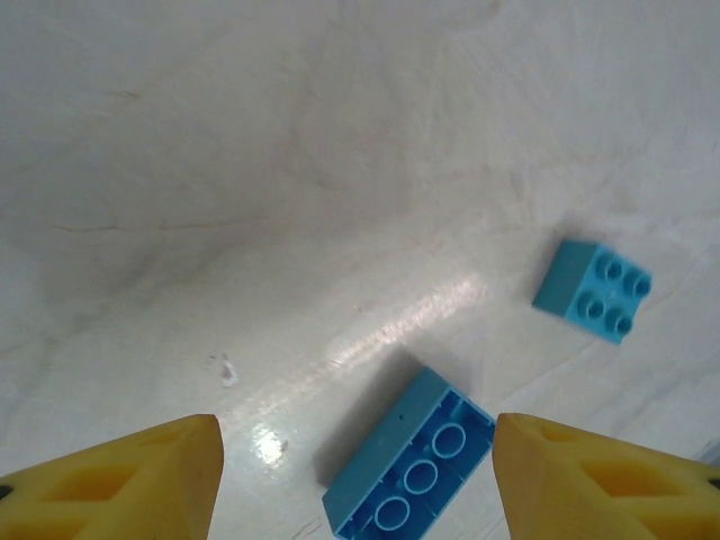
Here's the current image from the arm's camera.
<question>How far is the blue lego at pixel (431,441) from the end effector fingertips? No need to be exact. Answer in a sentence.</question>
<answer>The gap between the jaw tips and the blue lego at pixel (431,441) is about 3 inches.</answer>
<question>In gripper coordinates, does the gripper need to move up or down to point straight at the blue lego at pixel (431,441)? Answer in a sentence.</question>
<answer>In the gripper frame, pointing straight at the blue lego at pixel (431,441) requires the gripper to move down.</answer>
